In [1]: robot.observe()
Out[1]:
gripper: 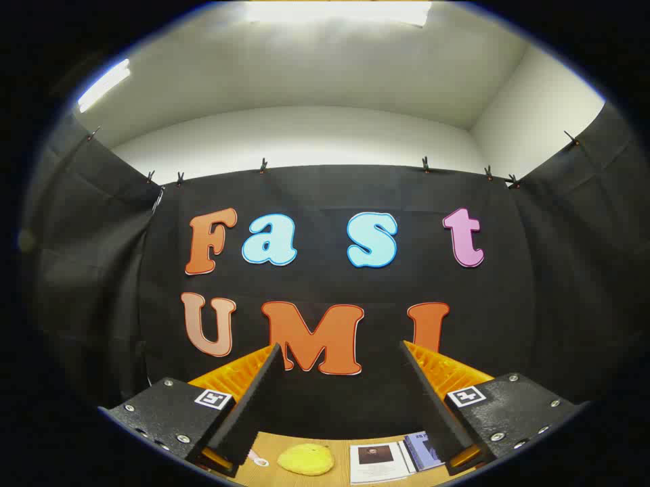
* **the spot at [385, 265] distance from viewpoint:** 75.1 cm.
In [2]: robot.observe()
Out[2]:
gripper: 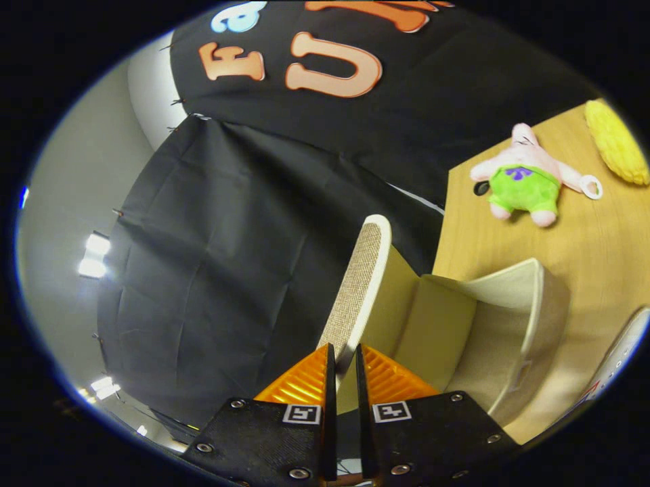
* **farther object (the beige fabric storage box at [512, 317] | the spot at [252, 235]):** The spot at [252, 235].
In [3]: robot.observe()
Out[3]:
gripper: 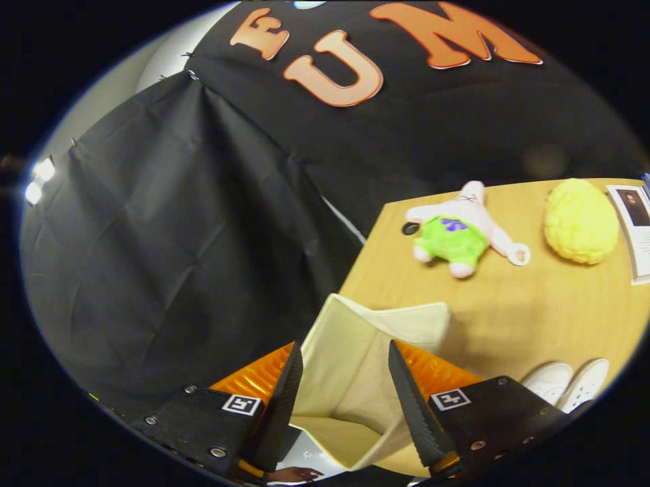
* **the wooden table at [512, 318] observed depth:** 25.9 cm.
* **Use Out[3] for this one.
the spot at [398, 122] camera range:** 59.9 cm.
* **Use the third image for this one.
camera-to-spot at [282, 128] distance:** 89.9 cm.
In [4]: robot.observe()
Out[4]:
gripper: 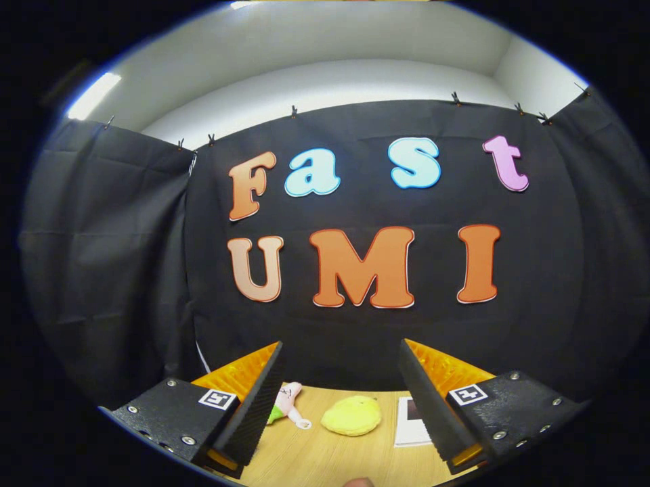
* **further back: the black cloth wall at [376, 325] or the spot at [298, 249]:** The spot at [298, 249].
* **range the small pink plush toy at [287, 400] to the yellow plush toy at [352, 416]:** 28.7 cm.
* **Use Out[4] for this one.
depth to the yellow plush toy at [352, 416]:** 40.4 cm.
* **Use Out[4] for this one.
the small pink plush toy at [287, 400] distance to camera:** 57.7 cm.
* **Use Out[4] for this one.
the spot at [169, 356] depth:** 84.6 cm.
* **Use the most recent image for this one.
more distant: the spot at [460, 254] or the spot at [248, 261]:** The spot at [248, 261].
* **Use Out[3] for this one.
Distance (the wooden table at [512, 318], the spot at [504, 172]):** 52.4 cm.
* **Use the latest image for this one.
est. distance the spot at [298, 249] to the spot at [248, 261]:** 28.6 cm.
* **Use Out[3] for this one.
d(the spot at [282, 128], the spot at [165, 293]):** 94.7 cm.
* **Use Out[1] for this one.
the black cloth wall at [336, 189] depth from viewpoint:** 89.5 cm.
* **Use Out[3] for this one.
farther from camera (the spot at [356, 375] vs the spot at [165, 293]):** The spot at [165, 293].
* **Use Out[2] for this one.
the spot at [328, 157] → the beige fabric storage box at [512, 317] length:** 104.3 cm.
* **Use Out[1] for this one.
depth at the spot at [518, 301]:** 61.3 cm.
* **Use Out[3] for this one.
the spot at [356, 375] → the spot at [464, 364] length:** 21.9 cm.
